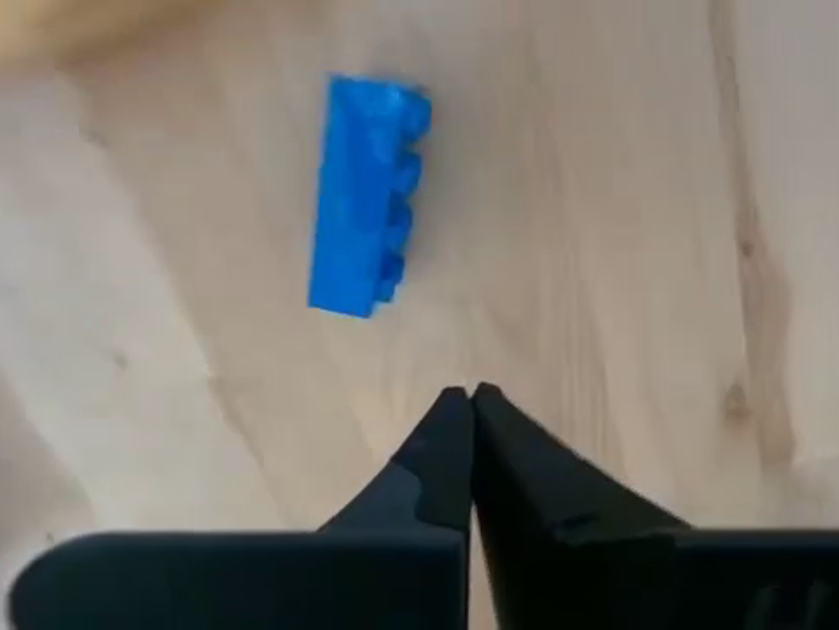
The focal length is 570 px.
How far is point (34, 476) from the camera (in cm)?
26.4
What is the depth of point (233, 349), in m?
0.224
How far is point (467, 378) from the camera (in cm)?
21.6
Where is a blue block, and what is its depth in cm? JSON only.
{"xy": [380, 111], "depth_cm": 16.1}
